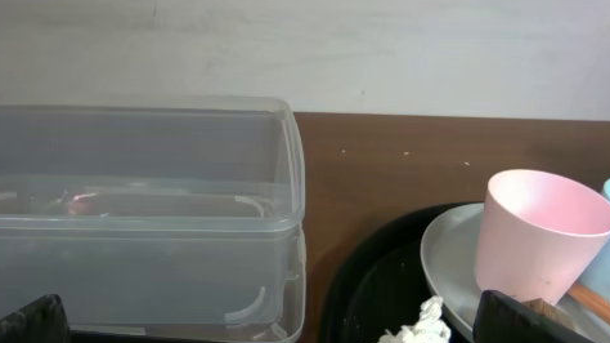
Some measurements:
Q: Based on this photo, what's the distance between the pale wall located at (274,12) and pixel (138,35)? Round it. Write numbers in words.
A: Nineteen centimetres.
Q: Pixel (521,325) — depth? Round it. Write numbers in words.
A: Eight centimetres.
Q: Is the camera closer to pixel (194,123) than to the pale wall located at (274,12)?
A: Yes.
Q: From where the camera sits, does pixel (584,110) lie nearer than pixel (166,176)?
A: No.
